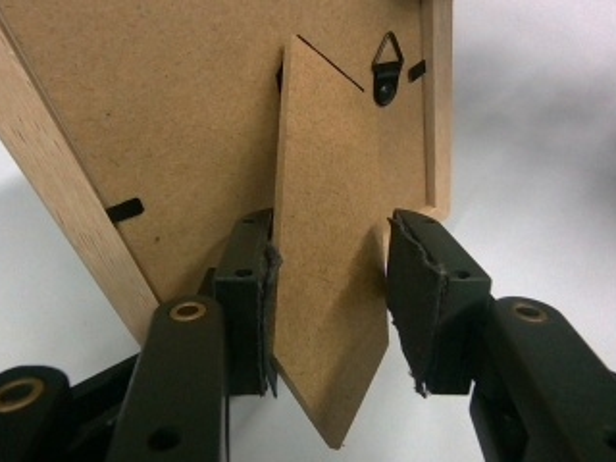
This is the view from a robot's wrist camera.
Input: What is the distance between the camera and the surface at x=147, y=93?
(a) 8.2 centimeters (b) 4.8 centimeters (c) 14.2 centimeters
Output: (a) 8.2 centimeters
Input: What is the distance between the camera and the surface at x=0, y=41?
(a) 3.0 centimeters (b) 1.4 centimeters (c) 6.4 centimeters
Output: (c) 6.4 centimeters
Input: What is the distance between the camera and the surface at x=615, y=312?
(a) 8.0 centimeters (b) 16.9 centimeters
Output: (b) 16.9 centimeters
Input: What is the distance between the camera and the surface at x=422, y=191?
(a) 27.3 centimeters (b) 43.3 centimeters (c) 17.3 centimeters
Output: (c) 17.3 centimeters
Input: What is the distance between the camera and the surface at x=501, y=409?
(a) 6.7 centimeters (b) 3.1 centimeters (c) 2.1 centimeters (d) 4.6 centimeters
Output: (a) 6.7 centimeters
Input: What is the distance between the camera and the surface at x=601, y=393?
(a) 5.2 centimeters (b) 19.9 centimeters (c) 8.1 centimeters (d) 12.7 centimeters
Output: (a) 5.2 centimeters
Input: Estimate how far from the lens the surface at x=77, y=335 is.
(a) 28.5 centimeters (b) 13.9 centimeters
Output: (b) 13.9 centimeters
